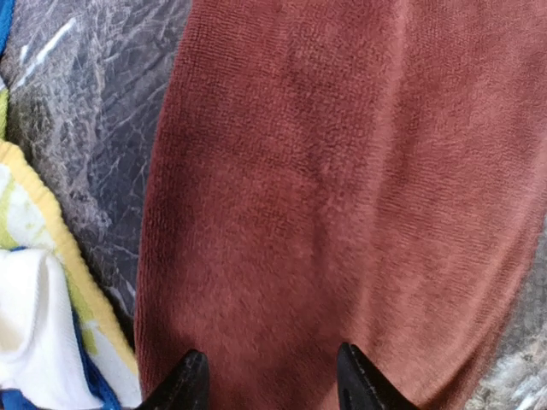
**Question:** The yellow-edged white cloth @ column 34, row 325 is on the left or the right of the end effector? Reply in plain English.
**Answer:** With respect to the fingers, the yellow-edged white cloth @ column 34, row 325 is located on the left.

